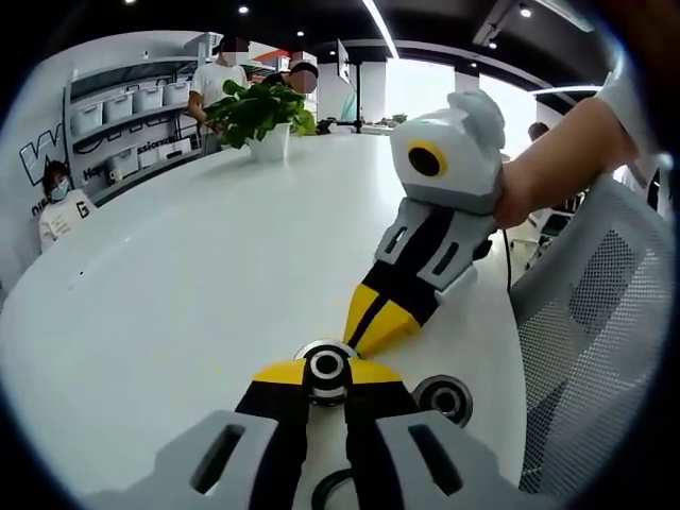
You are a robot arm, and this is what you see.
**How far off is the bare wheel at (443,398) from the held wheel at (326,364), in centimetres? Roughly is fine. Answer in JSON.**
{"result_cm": 7}

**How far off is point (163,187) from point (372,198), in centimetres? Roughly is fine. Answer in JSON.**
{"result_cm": 69}

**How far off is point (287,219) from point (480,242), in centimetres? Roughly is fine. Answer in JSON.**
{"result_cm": 26}

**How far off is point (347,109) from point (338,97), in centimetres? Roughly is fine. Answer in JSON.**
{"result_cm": 364}

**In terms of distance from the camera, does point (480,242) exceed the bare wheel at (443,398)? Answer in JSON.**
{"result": true}

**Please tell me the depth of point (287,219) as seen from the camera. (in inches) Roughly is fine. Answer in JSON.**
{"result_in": 13}

